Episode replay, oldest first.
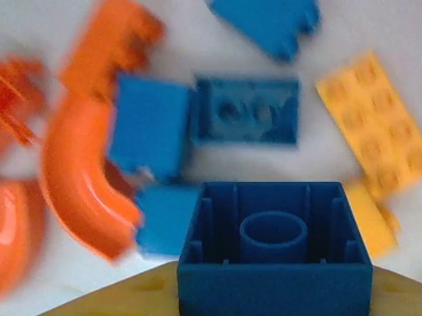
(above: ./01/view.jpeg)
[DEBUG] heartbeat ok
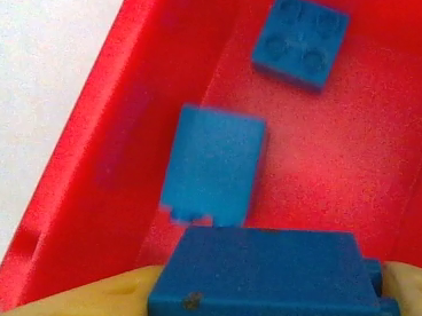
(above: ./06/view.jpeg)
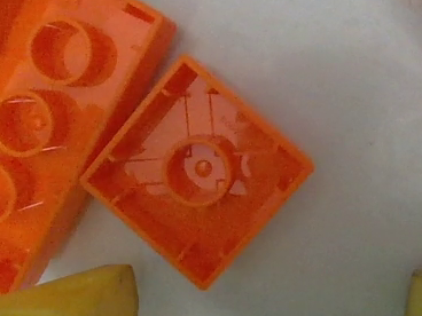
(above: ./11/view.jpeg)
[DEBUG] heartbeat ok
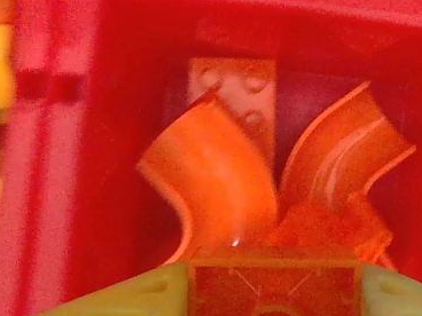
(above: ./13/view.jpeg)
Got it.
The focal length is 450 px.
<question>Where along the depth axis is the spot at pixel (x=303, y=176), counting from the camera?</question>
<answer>6.3 inches</answer>
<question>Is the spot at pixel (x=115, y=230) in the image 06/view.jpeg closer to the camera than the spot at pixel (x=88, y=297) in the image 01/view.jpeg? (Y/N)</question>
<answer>N</answer>
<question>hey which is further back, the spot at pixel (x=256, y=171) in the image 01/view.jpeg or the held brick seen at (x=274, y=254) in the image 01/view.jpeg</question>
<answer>The spot at pixel (x=256, y=171) in the image 01/view.jpeg</answer>
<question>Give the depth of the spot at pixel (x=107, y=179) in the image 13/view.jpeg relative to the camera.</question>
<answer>5.0 inches</answer>
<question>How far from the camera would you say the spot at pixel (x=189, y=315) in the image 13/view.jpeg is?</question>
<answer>3.3 inches</answer>
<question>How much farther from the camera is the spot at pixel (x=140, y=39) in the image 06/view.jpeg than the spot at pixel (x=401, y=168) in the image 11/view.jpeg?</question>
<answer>1.5 inches</answer>
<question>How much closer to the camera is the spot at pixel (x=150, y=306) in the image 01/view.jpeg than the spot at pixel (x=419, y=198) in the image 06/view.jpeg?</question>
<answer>3.5 inches</answer>
